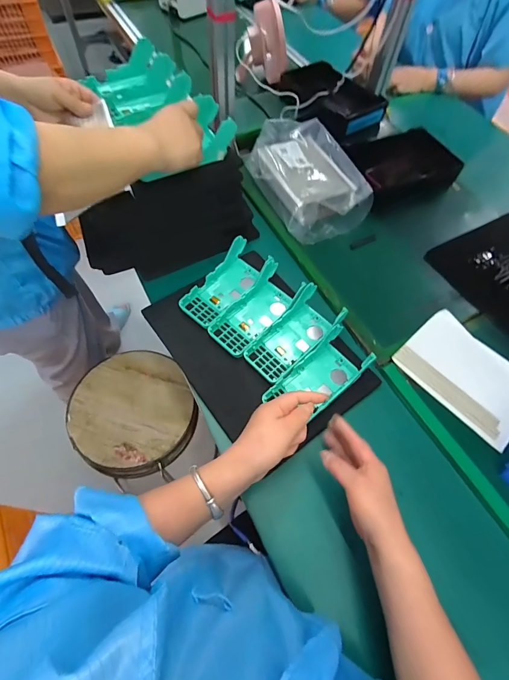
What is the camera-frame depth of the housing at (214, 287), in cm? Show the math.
Edge pixels: (246, 240), (182, 311)
Actual span across the line of sight ≈ 16.6 cm
Apparent span = √((246 − 182)² + (311 − 240)²) = 96 px
Focal length ≈ 340 px
Distance from the camera = focal length × actual span ÷ apparent span = 340 × 16.6 ÷ 96 = 58.8 cm
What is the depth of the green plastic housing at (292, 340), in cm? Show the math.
Edge pixels: (315, 286), (246, 360)
Actual span across the line of sight ≈ 16.5 cm
Apparent span = √((315 − 246)² + (360 − 286)²) = 101 px
Distance from the camera = focal length × actual span ÷ apparent span = 340 × 16.5 ÷ 101 = 55.5 cm
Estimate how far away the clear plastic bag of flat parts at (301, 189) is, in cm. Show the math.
Edge pixels: (267, 119), (347, 232)
Actual span across the line of sight ≈ 29.0 cm
Apparent span = √((347 − 267)² + (232 − 119)²) = 138 px
Distance from the camera = focal length × actual span ÷ apparent span = 340 × 29.0 ÷ 138 = 71.4 cm
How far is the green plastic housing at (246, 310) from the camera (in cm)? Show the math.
Edge pixels: (277, 264), (212, 338)
Actual span across the line of sight ≈ 16.5 cm
Apparent span = √((277 − 212)² + (338 − 264)²) = 98 px
Distance from the camera = focal length × actual span ÷ apparent span = 340 × 16.5 ÷ 98 = 57.2 cm
